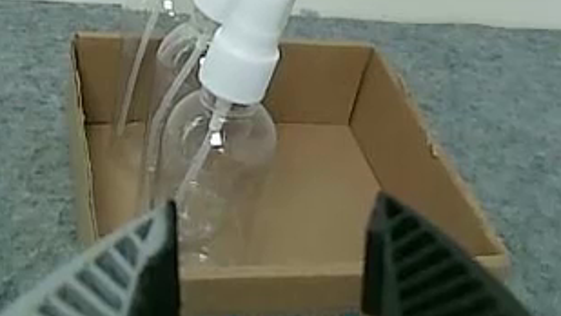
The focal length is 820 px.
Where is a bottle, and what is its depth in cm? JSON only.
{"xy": [218, 151], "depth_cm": 28.6}
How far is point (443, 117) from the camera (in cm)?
48.9
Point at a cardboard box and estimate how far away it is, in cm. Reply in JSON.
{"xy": [351, 129], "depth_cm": 45.6}
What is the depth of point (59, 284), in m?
0.10
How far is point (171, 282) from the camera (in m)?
0.12
